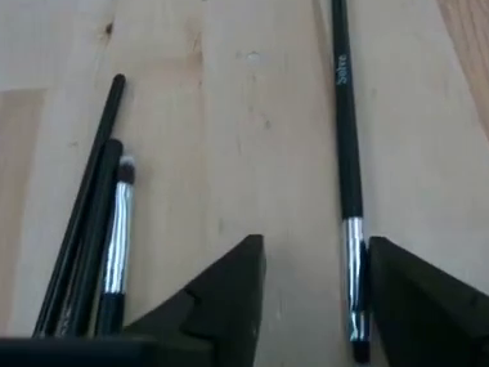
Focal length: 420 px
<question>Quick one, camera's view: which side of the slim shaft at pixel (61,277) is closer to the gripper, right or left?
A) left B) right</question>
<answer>B)</answer>
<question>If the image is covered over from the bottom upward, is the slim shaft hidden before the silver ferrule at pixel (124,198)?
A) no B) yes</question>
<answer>B)</answer>
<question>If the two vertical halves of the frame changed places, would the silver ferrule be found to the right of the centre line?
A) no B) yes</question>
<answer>B)</answer>
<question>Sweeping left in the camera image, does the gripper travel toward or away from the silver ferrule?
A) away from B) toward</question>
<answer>B)</answer>
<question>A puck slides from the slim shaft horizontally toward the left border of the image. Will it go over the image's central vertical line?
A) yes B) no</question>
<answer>B)</answer>
